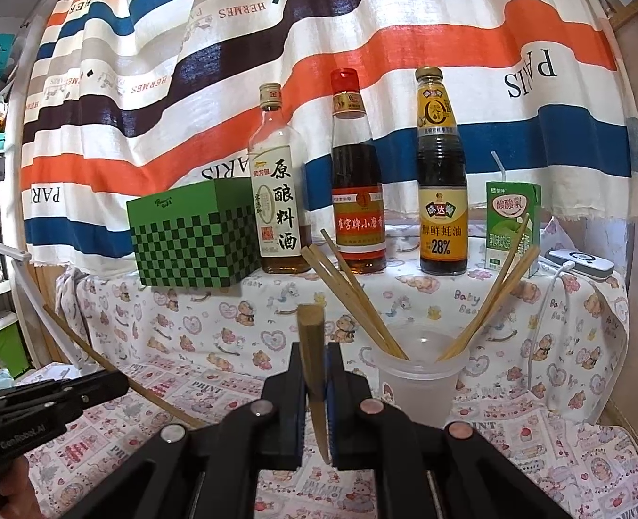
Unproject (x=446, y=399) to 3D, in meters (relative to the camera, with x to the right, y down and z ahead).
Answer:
(0.123, 0.132, 0.233)

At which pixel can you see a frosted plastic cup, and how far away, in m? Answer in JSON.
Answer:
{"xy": [416, 382], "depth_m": 0.220}

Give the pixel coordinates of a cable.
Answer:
(566,266)

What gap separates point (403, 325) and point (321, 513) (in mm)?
218

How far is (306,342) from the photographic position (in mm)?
83

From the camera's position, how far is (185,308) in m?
0.39

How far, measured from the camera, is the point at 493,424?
23.5 cm

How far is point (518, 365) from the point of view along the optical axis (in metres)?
0.28

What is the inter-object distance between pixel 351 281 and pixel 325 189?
0.499ft

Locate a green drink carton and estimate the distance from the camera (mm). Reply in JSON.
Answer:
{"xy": [512, 222], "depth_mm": 276}

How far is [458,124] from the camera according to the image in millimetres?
300

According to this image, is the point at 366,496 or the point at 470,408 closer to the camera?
the point at 366,496

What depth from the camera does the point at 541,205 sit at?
26.2 cm

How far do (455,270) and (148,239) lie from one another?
1.310 feet

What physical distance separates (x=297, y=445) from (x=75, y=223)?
0.60m

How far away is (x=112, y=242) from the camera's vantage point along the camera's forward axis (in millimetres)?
442

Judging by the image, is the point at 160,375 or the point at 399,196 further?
the point at 160,375

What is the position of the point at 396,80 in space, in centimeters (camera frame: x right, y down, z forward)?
(9.4, -21.8, 29.3)

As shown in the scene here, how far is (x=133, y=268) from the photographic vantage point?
1.526 feet

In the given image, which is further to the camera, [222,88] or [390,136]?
[222,88]
